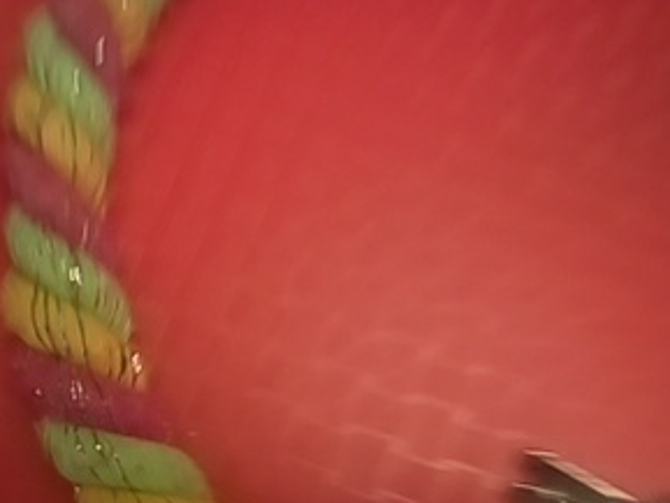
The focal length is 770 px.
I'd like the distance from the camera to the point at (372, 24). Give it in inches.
Approximately 6 in
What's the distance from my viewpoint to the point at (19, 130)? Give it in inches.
Approximately 5 in
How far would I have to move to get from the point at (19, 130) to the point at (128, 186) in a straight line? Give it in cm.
Approximately 2 cm
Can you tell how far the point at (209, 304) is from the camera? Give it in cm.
Approximately 13 cm
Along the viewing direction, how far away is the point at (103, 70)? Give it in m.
Approximately 0.13 m
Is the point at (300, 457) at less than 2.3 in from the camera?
No
